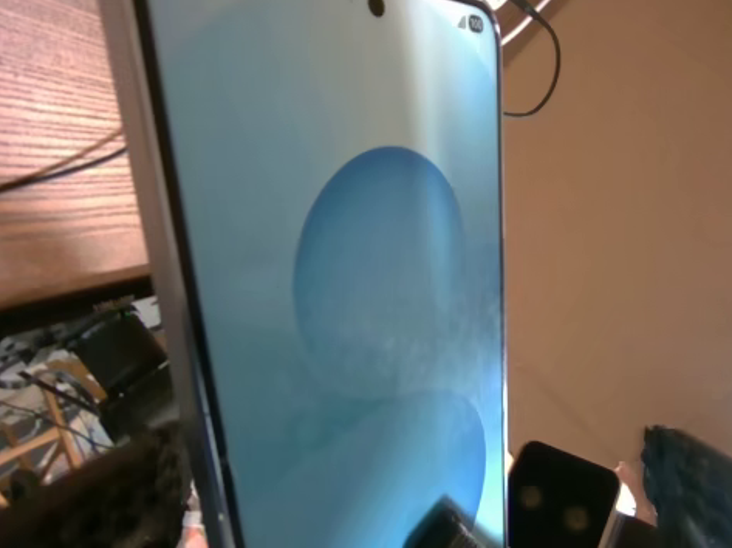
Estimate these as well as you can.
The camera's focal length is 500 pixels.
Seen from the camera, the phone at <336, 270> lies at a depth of seven centimetres.
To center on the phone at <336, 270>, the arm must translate left.
